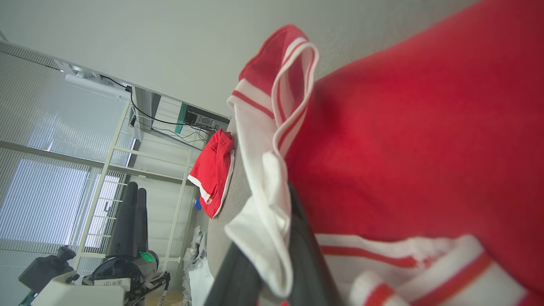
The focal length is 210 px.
<question>Depth reading at pixel (120, 113)?
A) 1.9 m B) 3.6 m C) 6.6 m D) 1.1 m</question>
<answer>A)</answer>
<question>What depth does the camera see pixel (463, 22) at? A rough figure will do.</question>
<answer>0.1 m</answer>
<question>Figure out whether pixel (493, 94) or pixel (57, 227) is nearer the camera.
A) pixel (57, 227) B) pixel (493, 94)</question>
<answer>B)</answer>
<question>Depth reading at pixel (181, 150)?
A) 0.6 m B) 2.3 m C) 1.2 m</question>
<answer>B)</answer>
<question>What distance separates pixel (174, 205) from the camera?
A) 0.9 m B) 2.1 m C) 3.4 m D) 1.4 m</question>
<answer>B)</answer>
